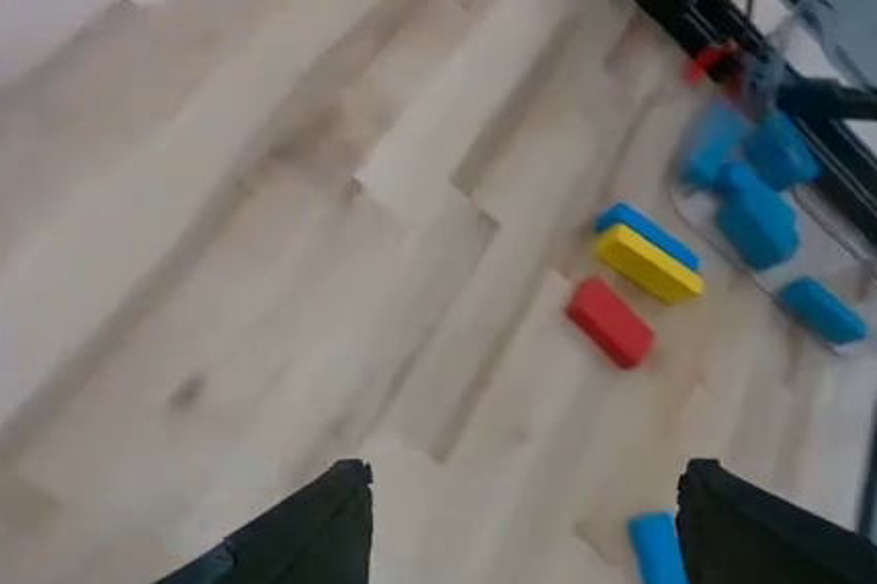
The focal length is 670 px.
**If I add a logo on one half, which half keeps it off the blue block located at column 654, row 539, right or left?
(A) left (B) right**
A

**Scanning the photo bottom row first and moving up, which gets encountered earlier, the small solid red rectangular block located at column 599, row 310 or the blue block located at column 654, row 539?
(A) the small solid red rectangular block (B) the blue block**
B

